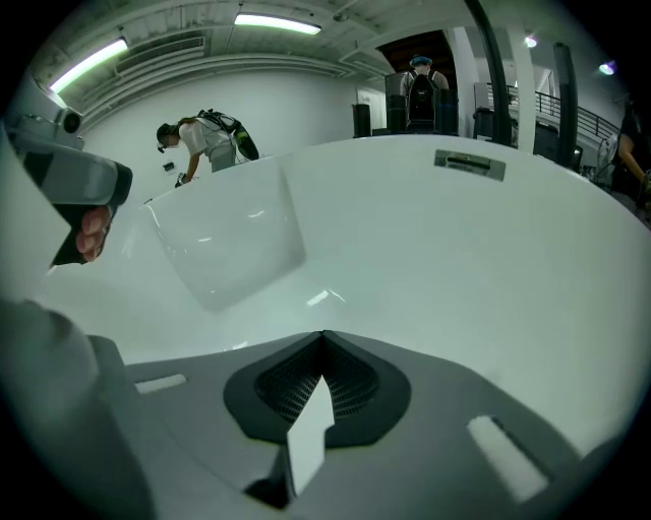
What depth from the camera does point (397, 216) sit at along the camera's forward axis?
0.323 metres

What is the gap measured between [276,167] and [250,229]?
12.09 inches

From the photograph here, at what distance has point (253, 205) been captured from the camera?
2.044 feet

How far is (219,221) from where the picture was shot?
1.843 feet

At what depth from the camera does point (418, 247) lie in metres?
0.306

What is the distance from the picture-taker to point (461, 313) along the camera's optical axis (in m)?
0.260

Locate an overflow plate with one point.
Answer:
(470,165)

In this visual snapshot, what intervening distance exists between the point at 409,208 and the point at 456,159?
0.130 meters

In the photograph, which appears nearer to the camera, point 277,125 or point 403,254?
point 403,254

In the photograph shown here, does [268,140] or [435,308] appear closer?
[435,308]

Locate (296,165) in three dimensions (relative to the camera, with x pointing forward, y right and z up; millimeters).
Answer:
(569, -114, 378)

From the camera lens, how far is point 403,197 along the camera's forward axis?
0.962 feet

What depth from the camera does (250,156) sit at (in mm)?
1463

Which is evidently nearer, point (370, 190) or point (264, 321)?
point (370, 190)

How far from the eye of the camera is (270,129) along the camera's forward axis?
238.5 centimetres

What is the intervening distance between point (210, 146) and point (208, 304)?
1459 mm

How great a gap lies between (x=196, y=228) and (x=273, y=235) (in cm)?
33.0

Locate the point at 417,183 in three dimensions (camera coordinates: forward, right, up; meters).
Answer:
(0.256, 0.180, 0.144)
